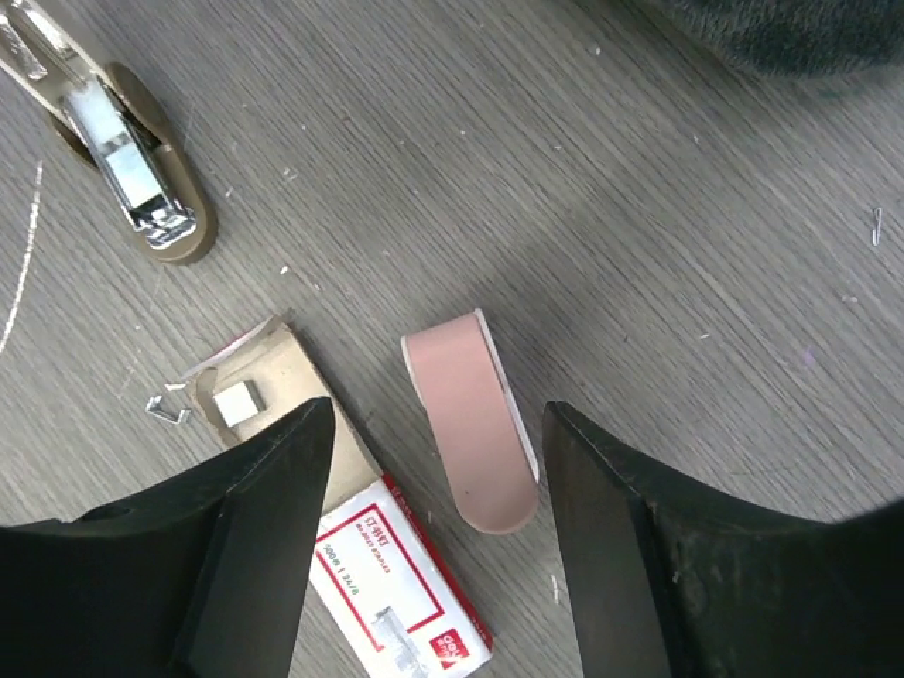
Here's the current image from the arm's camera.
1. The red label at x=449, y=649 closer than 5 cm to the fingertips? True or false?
False.
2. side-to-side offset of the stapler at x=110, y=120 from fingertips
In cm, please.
10.6 cm left.
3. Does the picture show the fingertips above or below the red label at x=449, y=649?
Above.
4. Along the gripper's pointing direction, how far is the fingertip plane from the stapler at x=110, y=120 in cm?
8.8 cm.
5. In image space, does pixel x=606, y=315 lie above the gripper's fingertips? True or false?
True.
